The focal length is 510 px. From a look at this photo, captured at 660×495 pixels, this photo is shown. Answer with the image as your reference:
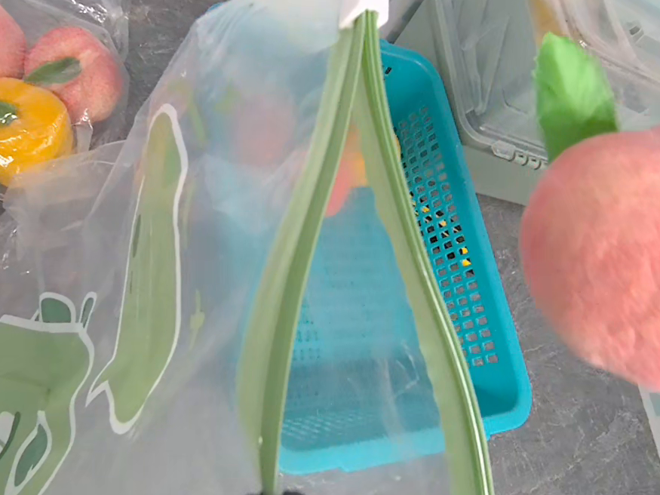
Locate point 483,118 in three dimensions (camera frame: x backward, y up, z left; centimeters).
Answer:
(-53.7, 12.3, -15.1)

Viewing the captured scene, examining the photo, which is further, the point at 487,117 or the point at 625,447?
the point at 625,447

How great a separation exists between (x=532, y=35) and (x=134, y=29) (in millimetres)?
389

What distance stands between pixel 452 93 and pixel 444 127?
0.046m

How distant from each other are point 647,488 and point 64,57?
0.769 meters

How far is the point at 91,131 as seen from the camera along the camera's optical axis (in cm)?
38.4

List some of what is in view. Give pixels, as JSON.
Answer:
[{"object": "clear zip-top bag", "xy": [160, 366]}]

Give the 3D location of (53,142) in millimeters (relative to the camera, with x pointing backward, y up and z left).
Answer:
(-340, 70, 199)

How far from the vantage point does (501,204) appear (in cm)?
71.1

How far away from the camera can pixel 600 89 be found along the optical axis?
0.158 meters

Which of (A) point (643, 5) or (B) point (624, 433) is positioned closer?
(A) point (643, 5)

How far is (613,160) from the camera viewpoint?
0.451 ft

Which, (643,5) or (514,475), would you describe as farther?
(643,5)

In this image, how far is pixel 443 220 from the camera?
52.6 centimetres

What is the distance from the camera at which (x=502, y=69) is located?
52.8 centimetres

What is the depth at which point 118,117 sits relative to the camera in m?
0.417

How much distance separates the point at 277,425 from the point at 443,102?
0.503 metres

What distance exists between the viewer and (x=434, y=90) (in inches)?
21.38
